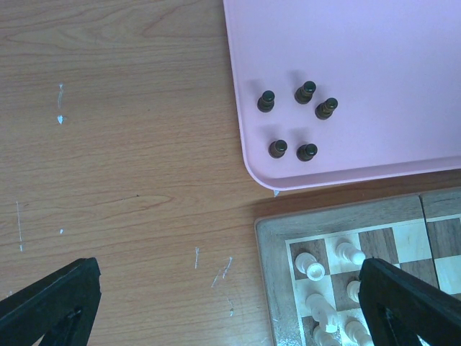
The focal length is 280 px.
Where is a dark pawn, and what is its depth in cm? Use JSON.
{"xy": [324, 111], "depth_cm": 25.4}
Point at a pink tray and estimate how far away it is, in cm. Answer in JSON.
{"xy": [385, 57], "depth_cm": 27.3}
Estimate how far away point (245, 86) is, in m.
0.271
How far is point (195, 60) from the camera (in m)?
0.275
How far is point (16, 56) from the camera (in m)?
0.276
